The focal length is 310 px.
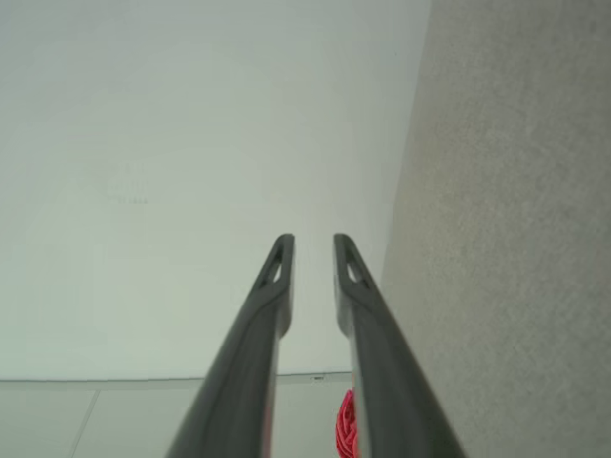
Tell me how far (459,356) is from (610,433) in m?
0.12

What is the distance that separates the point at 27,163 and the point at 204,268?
1.416ft

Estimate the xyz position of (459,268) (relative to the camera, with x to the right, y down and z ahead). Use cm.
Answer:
(12.1, 3.1, 24.1)

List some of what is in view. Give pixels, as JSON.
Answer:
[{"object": "garment", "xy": [345, 425]}]

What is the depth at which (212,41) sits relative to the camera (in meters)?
0.51

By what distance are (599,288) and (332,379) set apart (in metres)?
1.04

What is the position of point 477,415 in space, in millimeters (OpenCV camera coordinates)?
(126, 137, 221)

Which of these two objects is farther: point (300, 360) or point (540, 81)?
point (300, 360)

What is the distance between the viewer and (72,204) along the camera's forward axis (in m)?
0.68

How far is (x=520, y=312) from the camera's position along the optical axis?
17.5 cm

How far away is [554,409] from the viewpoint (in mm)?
154

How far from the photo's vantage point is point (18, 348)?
97.3 centimetres

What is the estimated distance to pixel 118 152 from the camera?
2.029 feet

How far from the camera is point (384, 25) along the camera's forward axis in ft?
1.63

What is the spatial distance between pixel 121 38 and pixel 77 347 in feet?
3.06

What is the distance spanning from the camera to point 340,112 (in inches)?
22.60

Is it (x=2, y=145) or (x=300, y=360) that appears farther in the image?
(x=300, y=360)
